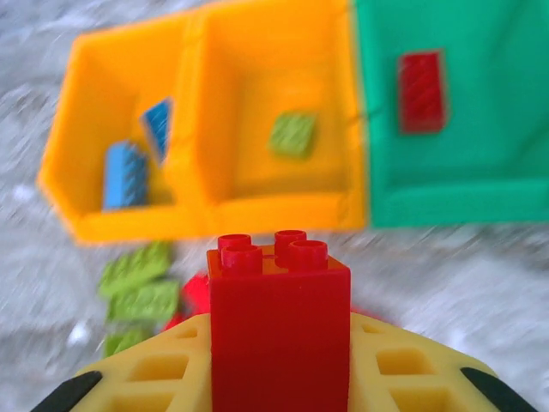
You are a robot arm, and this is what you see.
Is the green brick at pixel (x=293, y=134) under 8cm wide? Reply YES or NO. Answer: YES
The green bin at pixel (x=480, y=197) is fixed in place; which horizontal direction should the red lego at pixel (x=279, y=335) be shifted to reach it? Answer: right
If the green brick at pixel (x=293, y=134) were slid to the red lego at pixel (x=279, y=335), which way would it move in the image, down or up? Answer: down
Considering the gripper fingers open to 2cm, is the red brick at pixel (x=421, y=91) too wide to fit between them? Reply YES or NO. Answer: YES
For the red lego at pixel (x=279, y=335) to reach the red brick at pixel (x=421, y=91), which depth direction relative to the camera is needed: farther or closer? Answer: farther
